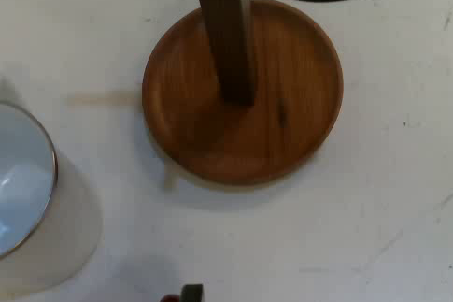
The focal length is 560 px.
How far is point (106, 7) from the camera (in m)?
0.477
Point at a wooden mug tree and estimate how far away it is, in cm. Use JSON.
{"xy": [244, 77], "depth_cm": 39.3}
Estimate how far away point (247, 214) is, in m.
0.406
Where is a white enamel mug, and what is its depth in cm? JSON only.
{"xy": [13, 216], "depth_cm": 41.8}
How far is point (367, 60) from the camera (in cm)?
43.1
